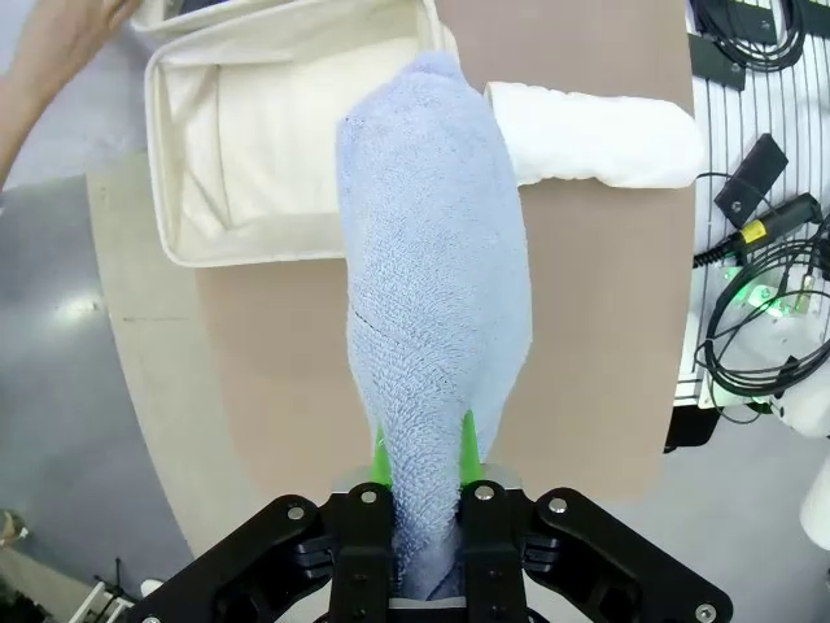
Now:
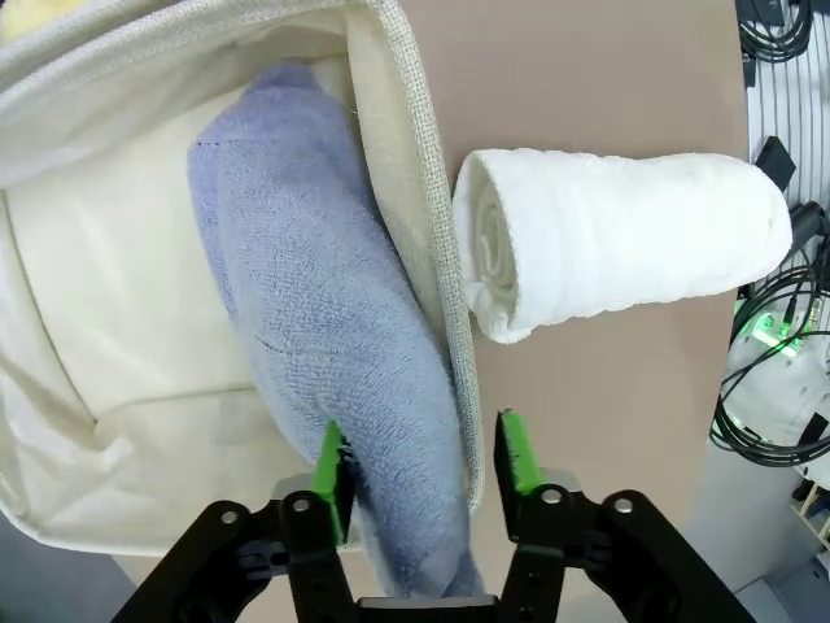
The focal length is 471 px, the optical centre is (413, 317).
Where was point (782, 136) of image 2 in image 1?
[776, 135]
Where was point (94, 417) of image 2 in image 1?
[234, 226]
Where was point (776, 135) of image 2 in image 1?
[769, 133]
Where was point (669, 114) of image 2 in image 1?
[626, 80]
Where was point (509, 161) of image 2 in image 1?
[501, 84]
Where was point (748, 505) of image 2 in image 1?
[783, 569]
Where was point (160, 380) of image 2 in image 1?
[288, 204]
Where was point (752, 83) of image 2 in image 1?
[742, 86]
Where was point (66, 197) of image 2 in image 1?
[259, 87]
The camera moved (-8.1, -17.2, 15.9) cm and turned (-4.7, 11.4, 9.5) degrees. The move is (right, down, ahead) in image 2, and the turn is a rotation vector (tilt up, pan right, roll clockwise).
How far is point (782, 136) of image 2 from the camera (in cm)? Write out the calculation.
Same point in image 1: (776, 135)
Lens distortion: too large to triangulate
Depth by eye ≈ 43.0 cm
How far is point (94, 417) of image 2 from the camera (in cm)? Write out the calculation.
Same point in image 1: (234, 226)
Lens distortion: too large to triangulate
Depth by eye ≈ 28.6 cm
